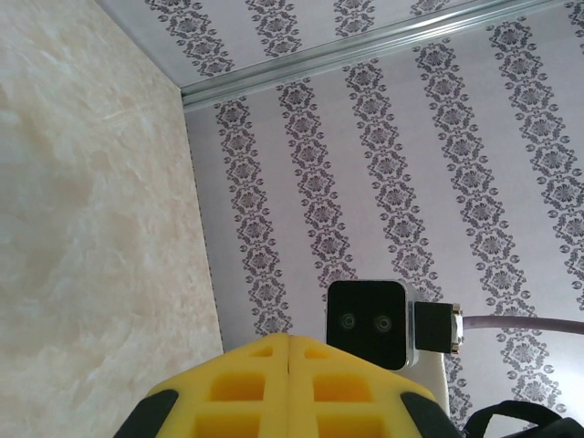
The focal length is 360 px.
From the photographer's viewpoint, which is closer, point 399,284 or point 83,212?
point 399,284

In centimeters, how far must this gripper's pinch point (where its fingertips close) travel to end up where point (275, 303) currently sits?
57.9

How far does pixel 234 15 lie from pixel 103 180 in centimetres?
36.0

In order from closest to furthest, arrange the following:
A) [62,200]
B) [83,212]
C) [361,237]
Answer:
[62,200]
[83,212]
[361,237]

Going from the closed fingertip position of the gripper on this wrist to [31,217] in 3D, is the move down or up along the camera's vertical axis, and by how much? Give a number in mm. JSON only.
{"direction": "up", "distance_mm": 38}

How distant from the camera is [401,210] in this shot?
25.37 inches

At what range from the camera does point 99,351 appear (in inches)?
12.36

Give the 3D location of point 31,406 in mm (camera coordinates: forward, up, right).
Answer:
(240, -125, -172)

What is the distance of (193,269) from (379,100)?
17.98 inches

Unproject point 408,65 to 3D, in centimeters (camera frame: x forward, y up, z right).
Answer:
(67.5, 29.7, 23.2)

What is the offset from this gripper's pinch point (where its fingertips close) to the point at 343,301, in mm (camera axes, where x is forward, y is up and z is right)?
(89, -6, 28)

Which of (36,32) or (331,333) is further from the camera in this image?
(36,32)

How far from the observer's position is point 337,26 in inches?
25.12

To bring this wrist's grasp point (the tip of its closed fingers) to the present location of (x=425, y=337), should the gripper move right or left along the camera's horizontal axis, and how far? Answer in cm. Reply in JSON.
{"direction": "right", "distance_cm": 6.5}

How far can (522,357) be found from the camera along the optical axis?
583 millimetres

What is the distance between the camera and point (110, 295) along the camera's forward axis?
34.6 cm

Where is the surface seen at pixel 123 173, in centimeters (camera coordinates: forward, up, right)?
(41.6, 5.6, -18.9)

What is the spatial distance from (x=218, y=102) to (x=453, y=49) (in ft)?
1.517

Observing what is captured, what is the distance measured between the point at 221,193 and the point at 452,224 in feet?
1.404

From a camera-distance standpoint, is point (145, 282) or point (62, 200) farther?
point (145, 282)

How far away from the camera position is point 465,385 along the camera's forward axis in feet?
1.948

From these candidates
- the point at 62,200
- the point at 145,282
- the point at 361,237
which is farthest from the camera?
the point at 361,237

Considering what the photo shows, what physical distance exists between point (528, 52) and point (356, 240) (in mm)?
458

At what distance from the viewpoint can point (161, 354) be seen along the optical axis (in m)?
0.407

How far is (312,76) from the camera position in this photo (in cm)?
70.6

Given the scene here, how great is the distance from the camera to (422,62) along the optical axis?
0.671m

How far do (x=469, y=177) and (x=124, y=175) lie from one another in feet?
1.824
